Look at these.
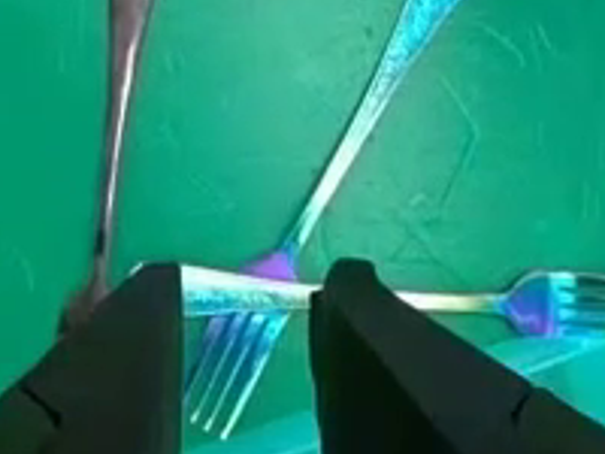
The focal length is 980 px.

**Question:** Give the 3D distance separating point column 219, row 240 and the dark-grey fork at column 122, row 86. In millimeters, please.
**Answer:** 67 mm.

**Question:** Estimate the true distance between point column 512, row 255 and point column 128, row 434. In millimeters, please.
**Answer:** 327 mm.

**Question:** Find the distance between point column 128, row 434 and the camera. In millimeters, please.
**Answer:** 70 mm.

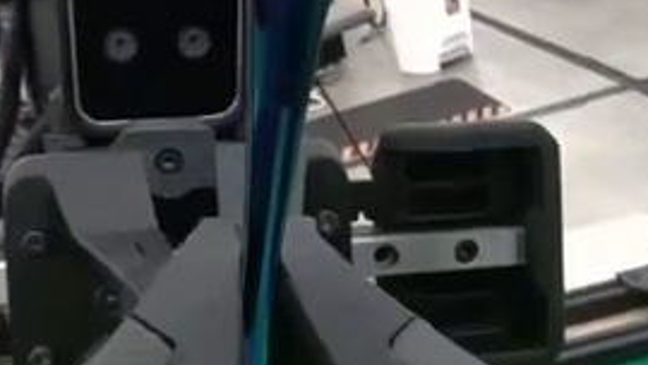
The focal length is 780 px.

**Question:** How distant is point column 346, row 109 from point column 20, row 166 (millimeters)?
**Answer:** 3499 mm.

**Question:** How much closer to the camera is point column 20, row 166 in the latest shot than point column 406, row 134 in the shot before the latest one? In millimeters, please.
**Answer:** 220 mm.

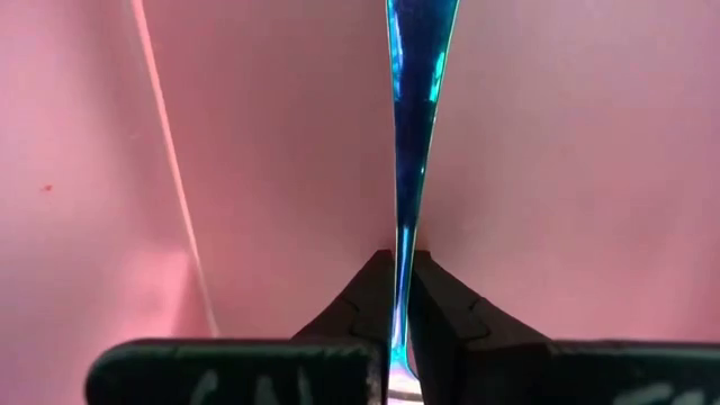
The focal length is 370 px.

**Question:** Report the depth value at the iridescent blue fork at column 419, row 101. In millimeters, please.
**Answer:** 87 mm.

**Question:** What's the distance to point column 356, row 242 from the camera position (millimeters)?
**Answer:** 105 mm.

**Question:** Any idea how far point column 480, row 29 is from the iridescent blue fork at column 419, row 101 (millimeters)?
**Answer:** 20 mm.

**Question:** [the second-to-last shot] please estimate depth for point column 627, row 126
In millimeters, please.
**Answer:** 3021 mm.

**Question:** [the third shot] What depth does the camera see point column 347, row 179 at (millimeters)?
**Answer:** 97 mm.

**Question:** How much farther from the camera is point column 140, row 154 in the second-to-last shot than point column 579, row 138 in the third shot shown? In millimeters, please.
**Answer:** 77 mm.

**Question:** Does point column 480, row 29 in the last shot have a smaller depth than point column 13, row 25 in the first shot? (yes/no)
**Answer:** Yes.

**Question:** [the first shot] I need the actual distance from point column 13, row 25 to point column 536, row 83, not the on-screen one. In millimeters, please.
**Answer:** 199 mm.

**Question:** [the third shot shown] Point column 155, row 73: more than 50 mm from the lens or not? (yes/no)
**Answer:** Yes.

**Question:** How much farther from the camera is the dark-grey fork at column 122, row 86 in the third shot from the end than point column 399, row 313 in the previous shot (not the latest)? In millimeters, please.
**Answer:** 276 mm.

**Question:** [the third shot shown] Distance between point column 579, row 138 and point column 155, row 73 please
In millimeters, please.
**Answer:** 106 mm.

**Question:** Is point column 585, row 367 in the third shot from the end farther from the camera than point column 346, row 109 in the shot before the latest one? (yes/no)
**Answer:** No.

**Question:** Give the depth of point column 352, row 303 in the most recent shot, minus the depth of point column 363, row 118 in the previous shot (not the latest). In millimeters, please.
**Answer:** -3434 mm.

